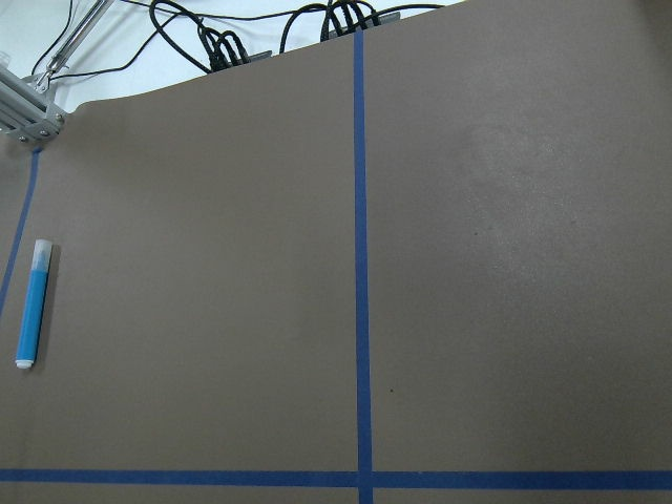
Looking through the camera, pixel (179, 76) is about 0.713 meters away.
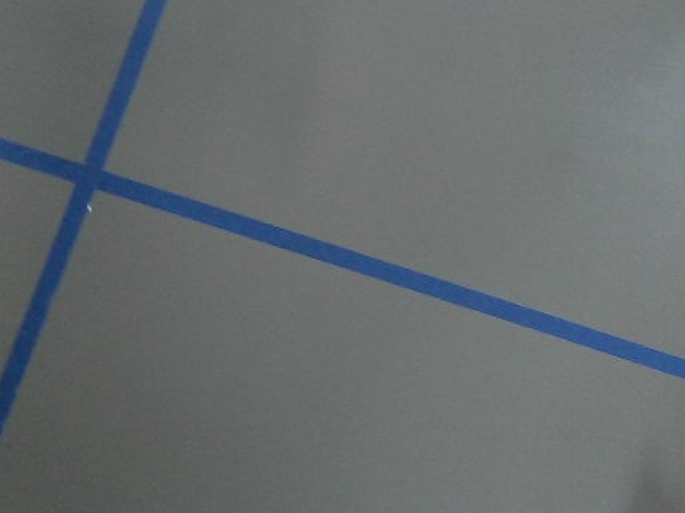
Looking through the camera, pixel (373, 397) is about 0.346 meters away.
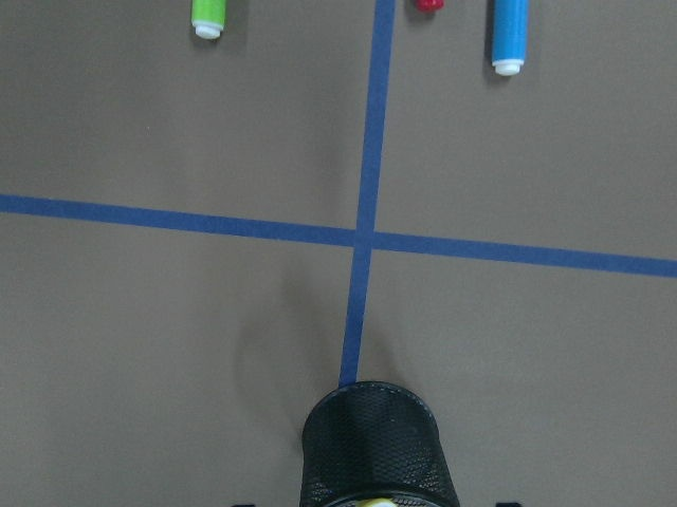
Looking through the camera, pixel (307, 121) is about 0.257 meters away.
